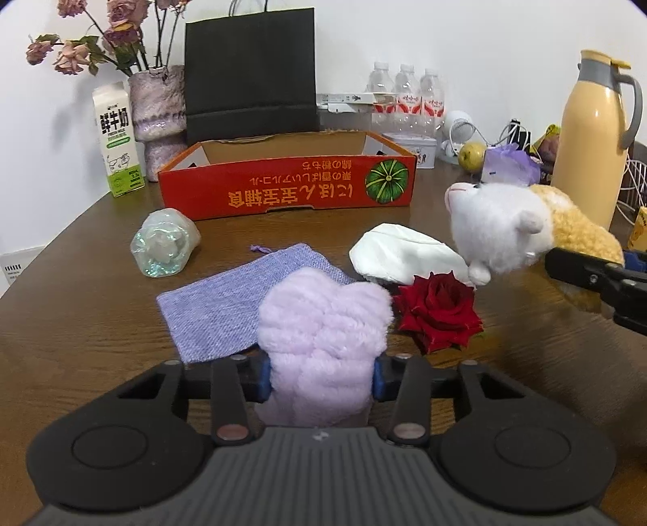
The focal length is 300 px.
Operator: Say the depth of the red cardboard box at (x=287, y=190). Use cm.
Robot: 35.8
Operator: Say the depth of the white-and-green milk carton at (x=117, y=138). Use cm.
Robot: 44.8
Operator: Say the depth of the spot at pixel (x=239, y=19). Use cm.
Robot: 40.2
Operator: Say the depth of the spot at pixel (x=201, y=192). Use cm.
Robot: 34.1
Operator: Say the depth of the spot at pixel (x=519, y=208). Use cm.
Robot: 13.0
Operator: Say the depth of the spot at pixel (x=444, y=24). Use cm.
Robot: 50.4
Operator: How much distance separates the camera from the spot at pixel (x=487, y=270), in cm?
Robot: 14.5
